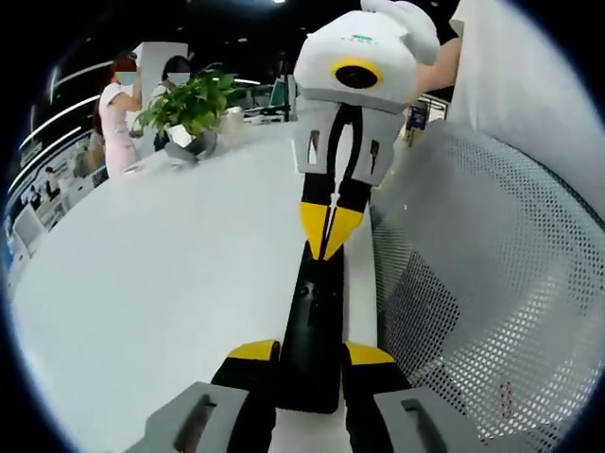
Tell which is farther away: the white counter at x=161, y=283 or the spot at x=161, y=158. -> the spot at x=161, y=158
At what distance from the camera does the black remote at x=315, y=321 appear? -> roughly 12.9 centimetres
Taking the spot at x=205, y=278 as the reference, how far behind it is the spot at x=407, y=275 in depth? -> roughly 2.5 centimetres
